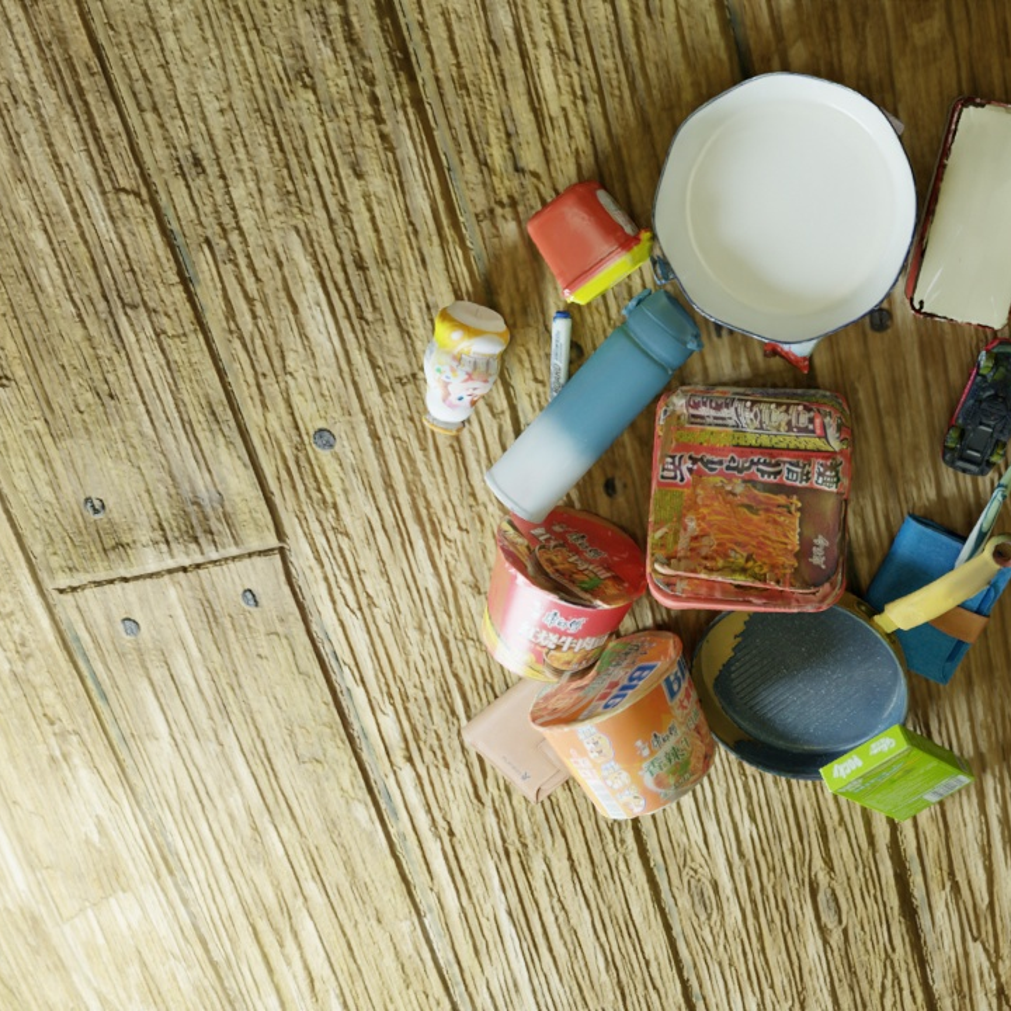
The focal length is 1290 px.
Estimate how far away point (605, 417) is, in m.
1.04
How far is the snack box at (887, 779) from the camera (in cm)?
116.4
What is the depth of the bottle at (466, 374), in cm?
108.8
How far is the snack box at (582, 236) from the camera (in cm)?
102.6
